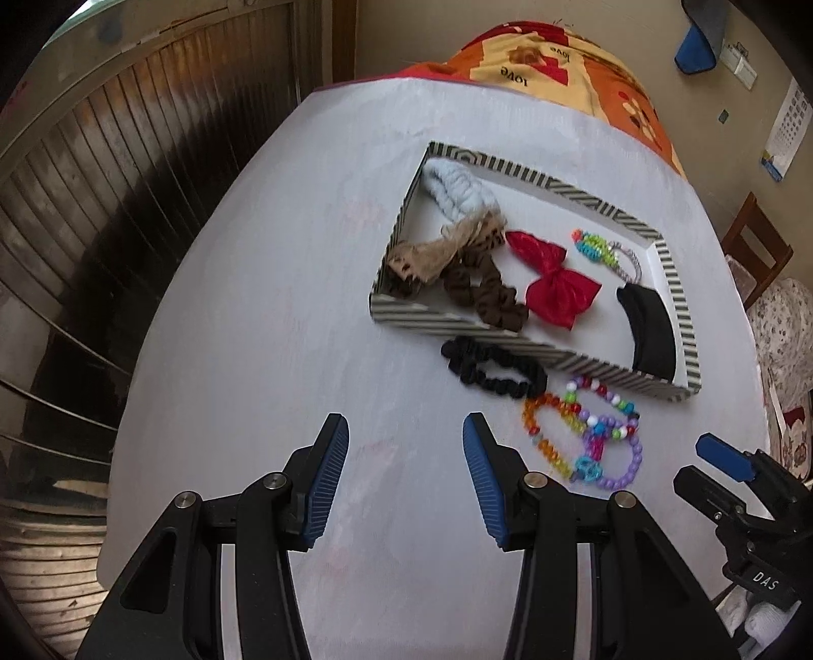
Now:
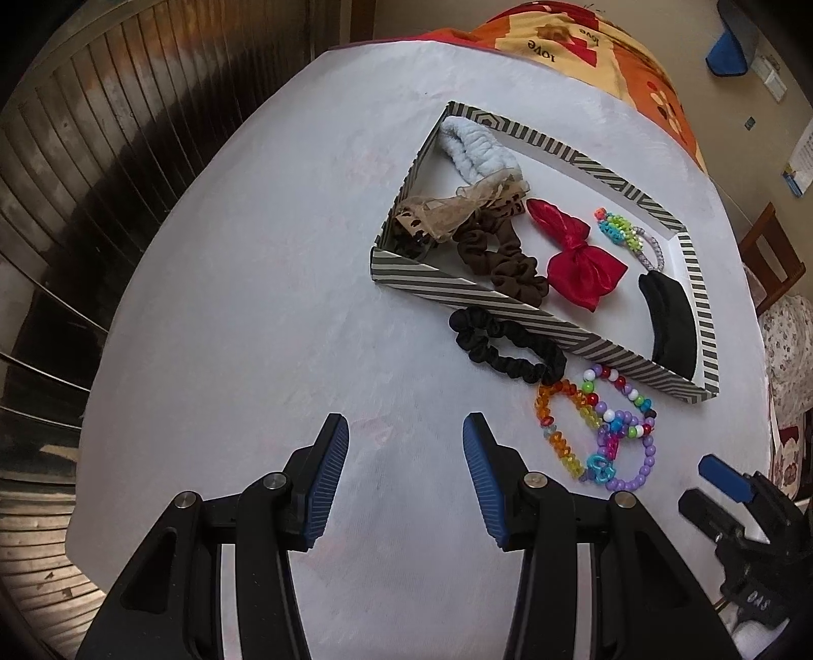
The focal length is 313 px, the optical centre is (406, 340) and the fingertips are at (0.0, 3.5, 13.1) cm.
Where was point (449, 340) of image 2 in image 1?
[442, 367]
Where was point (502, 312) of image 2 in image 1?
[486, 340]
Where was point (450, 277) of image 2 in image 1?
[439, 314]
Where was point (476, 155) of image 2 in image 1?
[457, 194]
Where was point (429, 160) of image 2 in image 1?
[415, 201]
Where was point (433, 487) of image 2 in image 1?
[436, 498]
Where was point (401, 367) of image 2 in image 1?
[402, 395]
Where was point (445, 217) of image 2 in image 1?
[432, 260]
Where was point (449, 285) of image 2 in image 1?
[438, 321]
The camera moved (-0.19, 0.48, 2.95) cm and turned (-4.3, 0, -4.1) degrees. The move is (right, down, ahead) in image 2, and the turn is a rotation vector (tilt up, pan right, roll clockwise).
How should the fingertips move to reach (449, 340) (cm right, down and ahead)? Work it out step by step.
Match in image 1: (442, 367)
Lens distortion: small
Without the rotation = (442, 367) rotated by (4.3, 0, 4.1) degrees = (441, 346)
Disparity in x = 441 - 449 = -8 px, too small to triangulate
Depth by eye ≈ 19.9 cm
Right of the camera = (x - centre x) · depth / focal length = (449 - 406) · 19.9 / 313 = 2.7 cm
Down from the camera = (y - centre y) · depth / focal length = (340 - 340) · 19.9 / 313 = 0.0 cm
Offset = (right, down, depth) - fingertips = (2.7, 0.0, 19.9) - (0.0, 3.5, 13.1) = (2.7, -3.5, 6.8) cm
Between the fingers? no
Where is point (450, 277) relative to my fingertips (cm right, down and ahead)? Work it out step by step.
Match in image 1: (439, 314)
Lens distortion: small
Without the rotation = (439, 314) rotated by (4.3, 0, 4.1) degrees = (442, 293)
Disparity in y = 293 - 277 = 16 px
Pixels from centre = 293 - 340 = -47 px
Depth = (focal length · move down - pixels from centre · move ahead) / disparity = (313 · 0.48 - (-47) · 2.95) / 16 = (150.24 - (-138.65)) / 16 = 288.89 / 16 = 18.1 cm
Right of the camera = (x - centre x) · depth / focal length = (450 - 406) · 18.1 / 313 = 2.5 cm
Down from the camera = (y - centre y) · depth / focal length = (277 - 340) · 18.1 / 313 = -3.6 cm
Offset = (right, down, depth) - fingertips = (2.5, -3.6, 18.1) - (0.0, 3.5, 13.1) = (2.5, -7.1, 5.0) cm
Between the fingers? no
